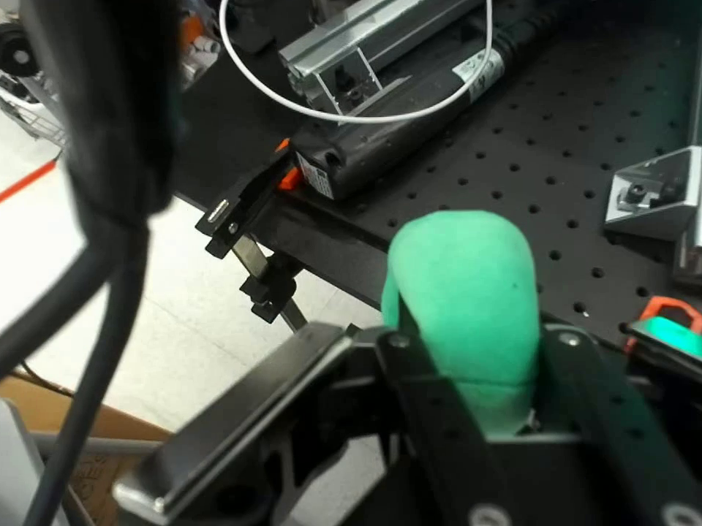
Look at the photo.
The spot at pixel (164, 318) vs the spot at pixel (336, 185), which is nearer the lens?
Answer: spot at pixel (336, 185)
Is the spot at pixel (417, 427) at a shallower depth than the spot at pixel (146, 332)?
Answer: Yes
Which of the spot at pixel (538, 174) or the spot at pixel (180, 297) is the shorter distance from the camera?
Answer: spot at pixel (538, 174)
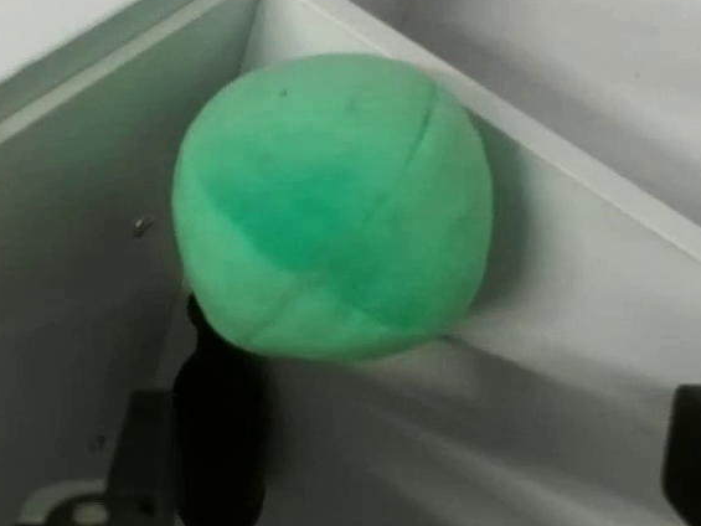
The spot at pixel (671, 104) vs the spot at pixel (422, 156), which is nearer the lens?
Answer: spot at pixel (422, 156)
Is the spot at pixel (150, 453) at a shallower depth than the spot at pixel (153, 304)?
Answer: Yes
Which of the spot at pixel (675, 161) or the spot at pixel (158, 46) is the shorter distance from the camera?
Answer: spot at pixel (158, 46)
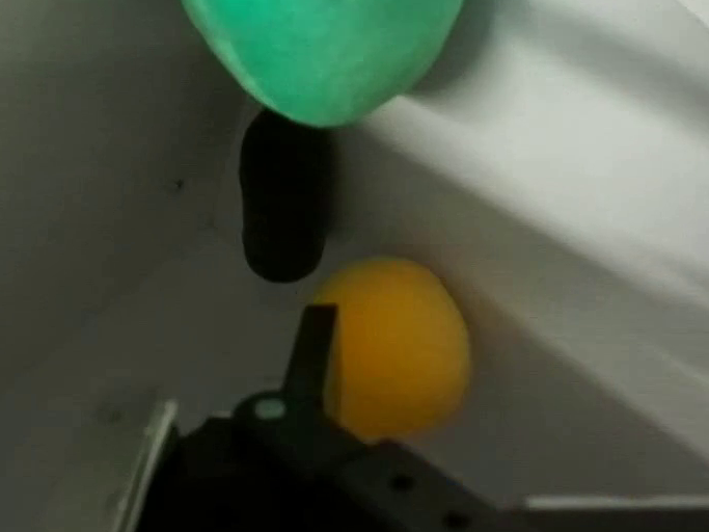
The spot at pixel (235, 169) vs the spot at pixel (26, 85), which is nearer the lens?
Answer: spot at pixel (26, 85)
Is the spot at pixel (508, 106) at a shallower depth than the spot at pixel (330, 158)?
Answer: Yes
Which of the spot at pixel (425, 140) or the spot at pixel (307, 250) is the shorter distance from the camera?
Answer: spot at pixel (425, 140)
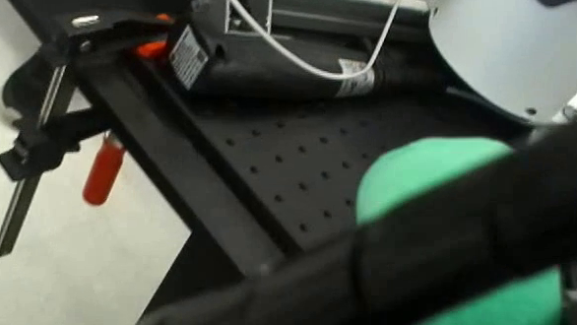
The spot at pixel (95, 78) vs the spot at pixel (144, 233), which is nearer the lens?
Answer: spot at pixel (95, 78)
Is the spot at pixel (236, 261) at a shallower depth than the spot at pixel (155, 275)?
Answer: Yes
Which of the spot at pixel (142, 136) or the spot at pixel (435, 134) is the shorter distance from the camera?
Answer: spot at pixel (142, 136)
